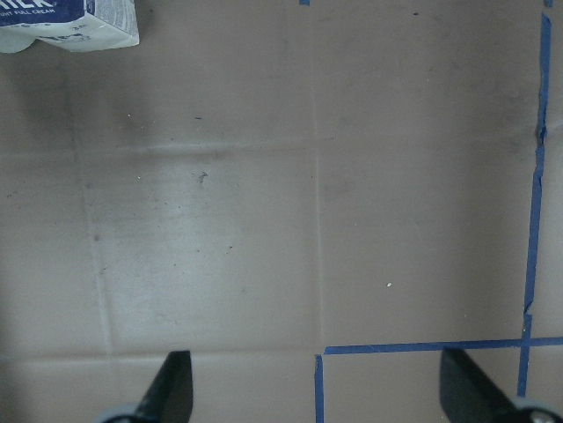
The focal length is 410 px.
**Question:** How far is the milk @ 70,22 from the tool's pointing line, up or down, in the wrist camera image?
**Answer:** 18.7 centimetres up

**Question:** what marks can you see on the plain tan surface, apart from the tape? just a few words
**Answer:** faint grid lines and small dark specks

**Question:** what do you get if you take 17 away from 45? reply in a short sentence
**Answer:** 45 minus 17 is 28.

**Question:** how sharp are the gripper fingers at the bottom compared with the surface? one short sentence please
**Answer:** the gripper fingers look blurry, while the surface is in better focus.

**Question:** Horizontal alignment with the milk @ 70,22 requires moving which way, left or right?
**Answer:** left

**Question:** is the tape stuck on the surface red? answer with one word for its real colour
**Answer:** blue

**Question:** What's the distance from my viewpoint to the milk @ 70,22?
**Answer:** 31.3 centimetres

